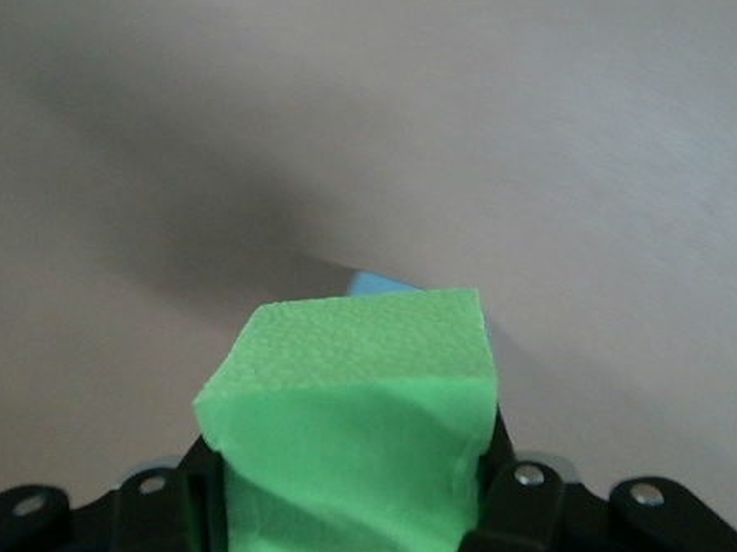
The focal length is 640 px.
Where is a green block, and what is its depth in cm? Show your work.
Location: (346, 410)
Edges: (202, 432), (491, 432)
Size in the image = 491 − 202 = 289 px
Real size ≈ 5.7 cm
Depth = focal length × real size ÷ size in the image = 640 × 5.7 ÷ 289 = 12.6 cm
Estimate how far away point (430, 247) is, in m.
0.31
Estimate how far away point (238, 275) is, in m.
0.31
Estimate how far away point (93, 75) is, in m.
0.30
